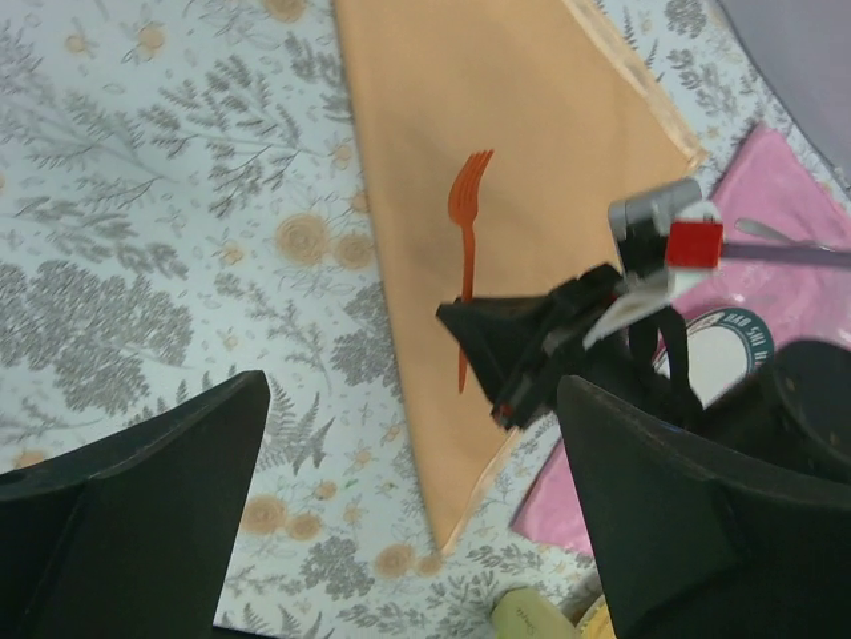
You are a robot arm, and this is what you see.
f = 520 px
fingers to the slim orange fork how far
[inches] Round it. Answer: About 8 in from the slim orange fork.
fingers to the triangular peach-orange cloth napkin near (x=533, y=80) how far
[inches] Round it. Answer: About 14 in from the triangular peach-orange cloth napkin.
